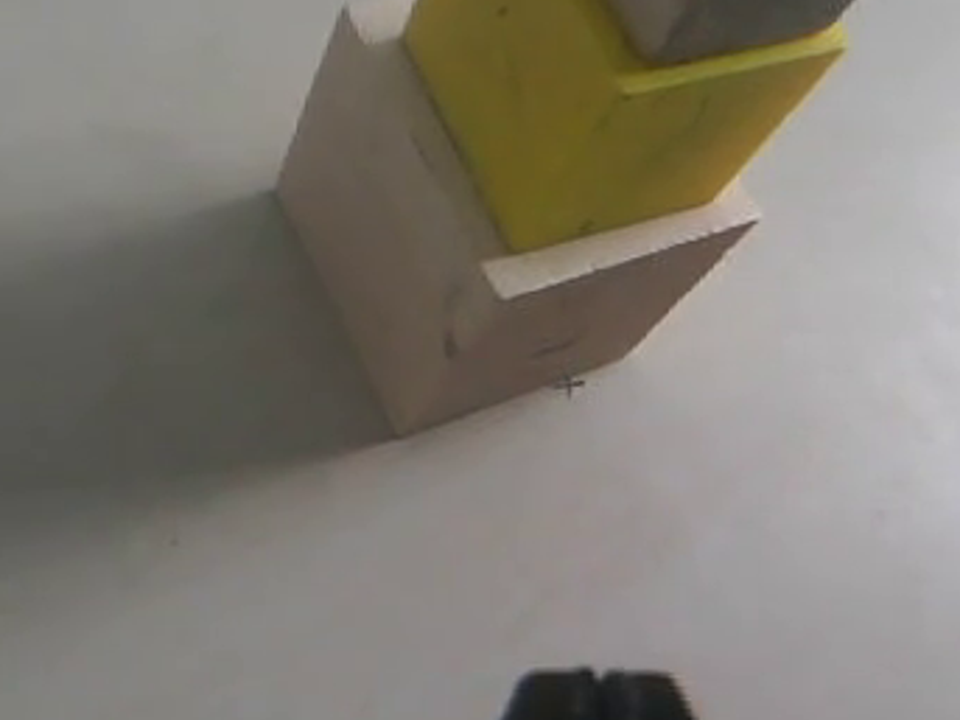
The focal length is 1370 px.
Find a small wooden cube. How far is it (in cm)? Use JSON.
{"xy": [463, 323], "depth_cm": 31.4}
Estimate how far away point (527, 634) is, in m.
0.357
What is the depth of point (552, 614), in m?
0.362
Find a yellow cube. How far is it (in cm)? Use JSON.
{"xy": [580, 135], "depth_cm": 27.1}
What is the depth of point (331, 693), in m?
0.331
